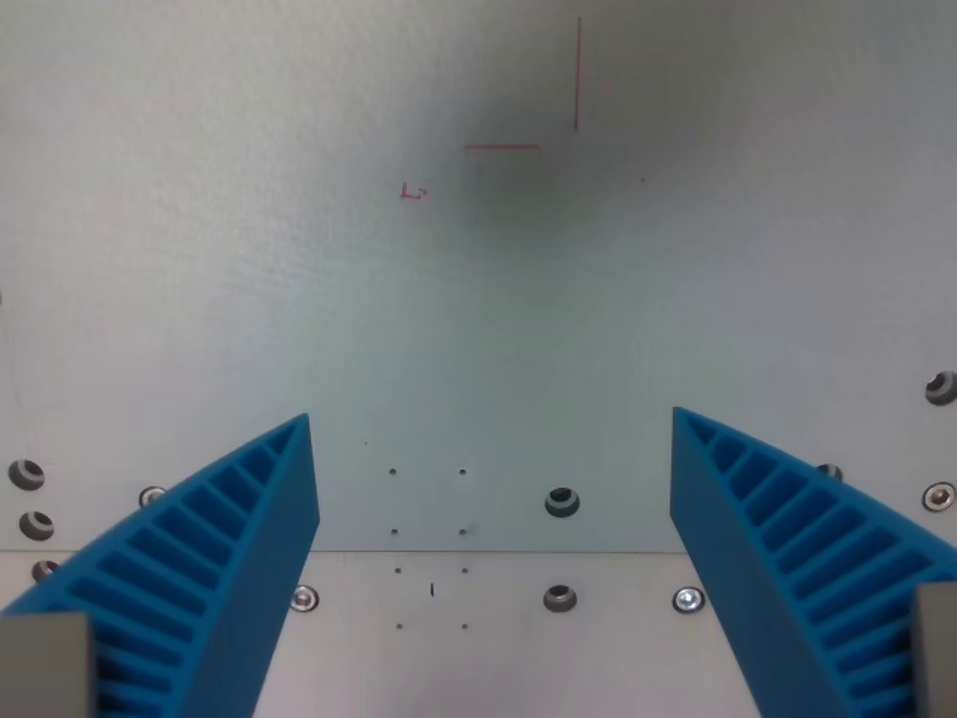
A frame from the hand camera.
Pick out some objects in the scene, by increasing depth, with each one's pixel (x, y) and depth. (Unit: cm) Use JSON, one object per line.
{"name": "silver metal screw", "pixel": [150, 494], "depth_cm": 47.3}
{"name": "silver metal screw", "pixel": [688, 599], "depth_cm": 49.6}
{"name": "silver metal screw", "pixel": [304, 599], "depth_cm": 49.6}

